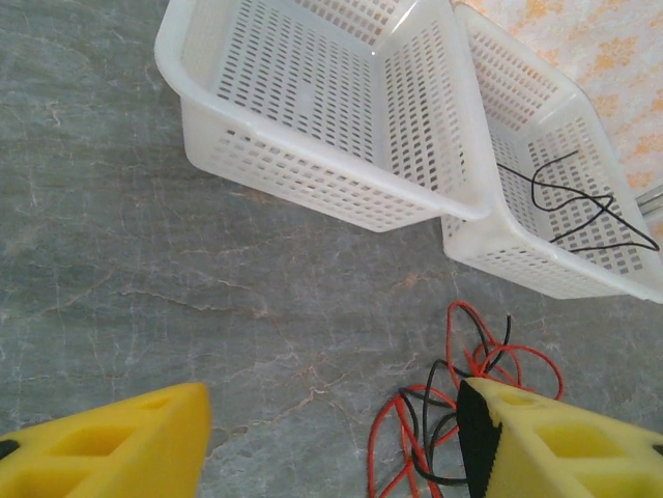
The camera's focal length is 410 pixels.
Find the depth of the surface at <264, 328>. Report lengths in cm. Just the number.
29.6
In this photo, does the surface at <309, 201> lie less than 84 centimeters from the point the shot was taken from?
Yes.
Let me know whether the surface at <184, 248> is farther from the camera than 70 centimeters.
No.
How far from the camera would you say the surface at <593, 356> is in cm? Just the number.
49.2
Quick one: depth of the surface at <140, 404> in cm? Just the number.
7.9
